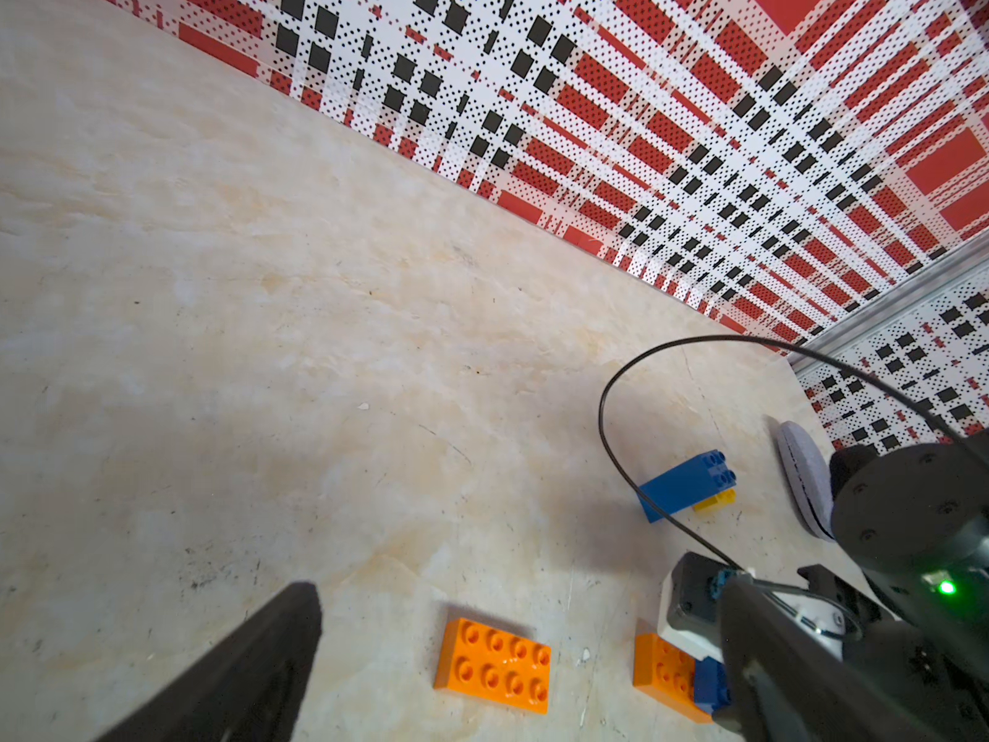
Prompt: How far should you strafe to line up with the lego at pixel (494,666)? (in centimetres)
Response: left: 1.2 centimetres

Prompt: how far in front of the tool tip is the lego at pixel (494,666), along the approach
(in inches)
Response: approx. 2.9 inches

